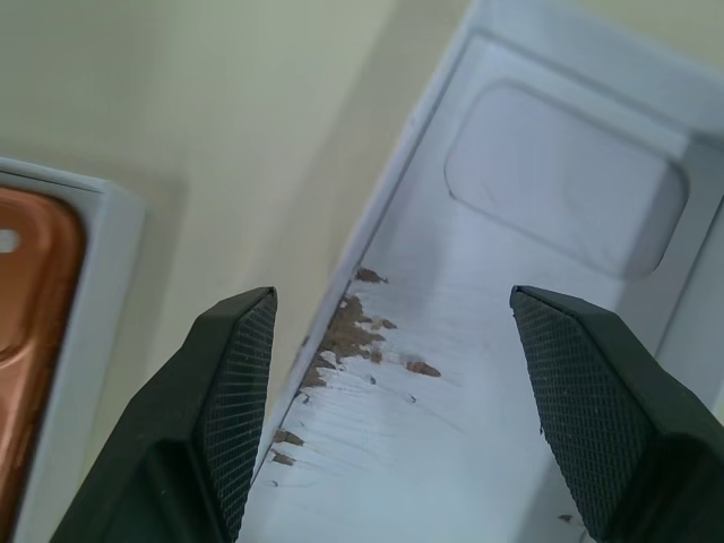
(1) Compare the surface at (x=259, y=376) with the surface at (x=112, y=450): which one is closer to the camera?
a) the surface at (x=259, y=376) b) the surface at (x=112, y=450)
Solution: b) the surface at (x=112, y=450)
(2) Quick check: how far is the surface at (x=230, y=239) from the surface at (x=576, y=284)?
a) 0.061 metres b) 0.505 metres c) 0.250 metres d) 0.124 metres
Solution: d) 0.124 metres
(3) Between the surface at (x=186, y=414) and the surface at (x=230, y=239), what's closest to the camera?
a) the surface at (x=230, y=239) b) the surface at (x=186, y=414)
Solution: b) the surface at (x=186, y=414)
(4) Identify whichever of the surface at (x=657, y=490) and the surface at (x=180, y=199) lies farther from the camera.
a) the surface at (x=180, y=199) b) the surface at (x=657, y=490)
Solution: a) the surface at (x=180, y=199)
